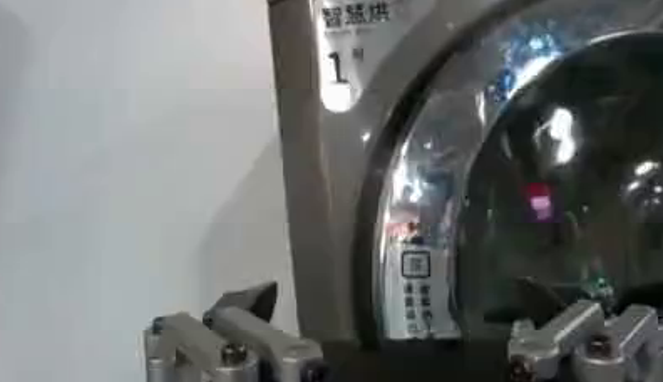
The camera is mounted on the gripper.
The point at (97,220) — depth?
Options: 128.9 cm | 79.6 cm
128.9 cm
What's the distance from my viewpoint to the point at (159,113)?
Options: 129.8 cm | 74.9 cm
129.8 cm
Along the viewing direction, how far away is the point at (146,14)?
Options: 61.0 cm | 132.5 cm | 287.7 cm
132.5 cm
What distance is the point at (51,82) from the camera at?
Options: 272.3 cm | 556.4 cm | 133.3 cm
133.3 cm
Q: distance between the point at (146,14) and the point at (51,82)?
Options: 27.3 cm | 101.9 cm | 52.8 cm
27.3 cm
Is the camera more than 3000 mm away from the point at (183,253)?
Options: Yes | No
No
